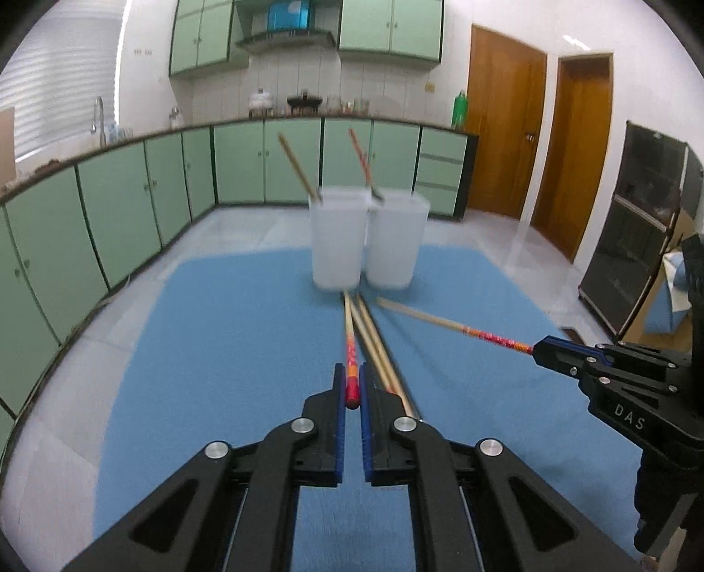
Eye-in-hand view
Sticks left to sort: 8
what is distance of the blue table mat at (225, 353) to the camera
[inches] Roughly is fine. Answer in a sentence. It's 11 inches away.
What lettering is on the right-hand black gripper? White letters reading DAS
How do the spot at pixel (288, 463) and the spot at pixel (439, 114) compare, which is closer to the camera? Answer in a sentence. I'd say the spot at pixel (288, 463).
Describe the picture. Black grippers reach over a blue surface with thin sticks and two white containers, in a kitchen with pale green cabinets and brown doors.
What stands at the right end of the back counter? It is a green bottle.
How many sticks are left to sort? There are 8 sticks left to sort.
